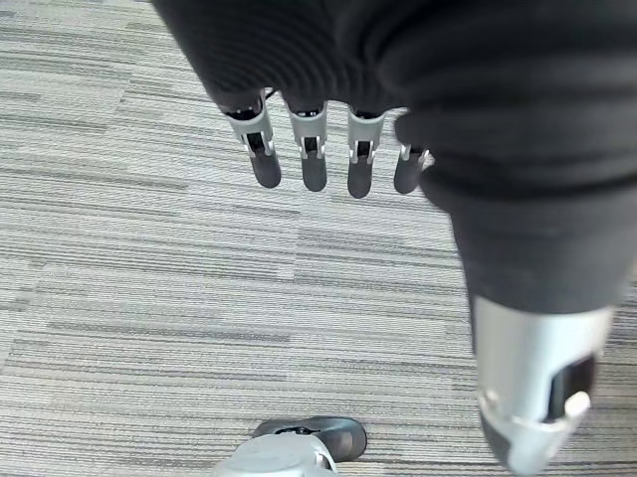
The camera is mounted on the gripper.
Question: How far away from the viewer does pixel (233,450) sit?
Options: 957 millimeters | 1994 millimeters | 220 millimeters | 459 millimeters
Answer: 459 millimeters

Question: does pixel (17,79) exceed 1100 millimeters in distance from the camera
Options: No | Yes
Answer: No

Question: If you stretched a string from pixel (92,325) straight to pixel (215,279), how long would it be?
Options: 199 millimeters | 1164 millimeters | 646 millimeters | 358 millimeters
Answer: 199 millimeters

Question: Could you work out the distance between pixel (201,368) and pixel (596,311)?
Options: 526 millimeters | 957 millimeters
Answer: 526 millimeters

Question: Does pixel (596,311) fall at a range of less than 83 millimeters from the camera?
Options: No | Yes
Answer: Yes

Question: What distance separates pixel (92,325) from the camera?
Options: 154 millimeters | 278 millimeters | 500 millimeters | 86 millimeters
Answer: 500 millimeters

Question: Estimate the distance between the camera and pixel (215,279).
Options: 264 millimeters | 129 millimeters | 543 millimeters
Answer: 543 millimeters

Question: Please report the distance between the lens and pixel (194,281).
Options: 4617 millimeters | 539 millimeters | 1103 millimeters | 2256 millimeters
Answer: 539 millimeters

